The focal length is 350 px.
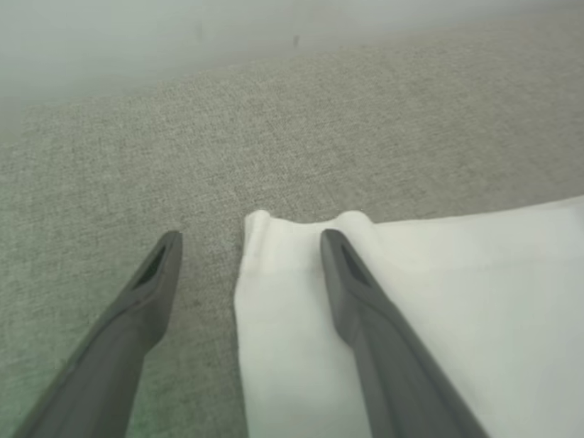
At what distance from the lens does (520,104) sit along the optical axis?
16.9 centimetres

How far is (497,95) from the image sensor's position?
0.564ft

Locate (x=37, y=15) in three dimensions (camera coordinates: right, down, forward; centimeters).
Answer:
(-16.7, -13.5, 20.5)

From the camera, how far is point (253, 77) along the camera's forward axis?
0.158m

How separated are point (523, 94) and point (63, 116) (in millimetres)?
207

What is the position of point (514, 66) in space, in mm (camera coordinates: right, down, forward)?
(114, -78, 189)

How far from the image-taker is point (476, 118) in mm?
160

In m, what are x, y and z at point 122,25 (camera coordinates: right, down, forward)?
(-0.123, -0.142, 0.238)

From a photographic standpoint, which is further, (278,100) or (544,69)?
(544,69)

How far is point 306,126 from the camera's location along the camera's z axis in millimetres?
144

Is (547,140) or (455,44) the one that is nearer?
(547,140)

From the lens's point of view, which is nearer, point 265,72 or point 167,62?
point 265,72

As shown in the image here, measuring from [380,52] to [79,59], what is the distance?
21.4cm

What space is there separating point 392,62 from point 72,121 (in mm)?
151

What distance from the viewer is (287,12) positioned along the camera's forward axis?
0.959 feet

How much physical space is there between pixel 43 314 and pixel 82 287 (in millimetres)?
12

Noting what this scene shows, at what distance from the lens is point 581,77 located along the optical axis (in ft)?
0.627

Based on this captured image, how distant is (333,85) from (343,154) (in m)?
0.043

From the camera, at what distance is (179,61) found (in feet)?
0.922

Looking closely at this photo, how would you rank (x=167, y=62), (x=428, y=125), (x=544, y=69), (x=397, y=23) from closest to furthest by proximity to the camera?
(x=428, y=125)
(x=544, y=69)
(x=167, y=62)
(x=397, y=23)

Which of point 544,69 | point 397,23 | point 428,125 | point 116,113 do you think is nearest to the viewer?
point 116,113

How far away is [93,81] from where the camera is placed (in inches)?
10.13

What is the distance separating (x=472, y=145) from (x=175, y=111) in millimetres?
123
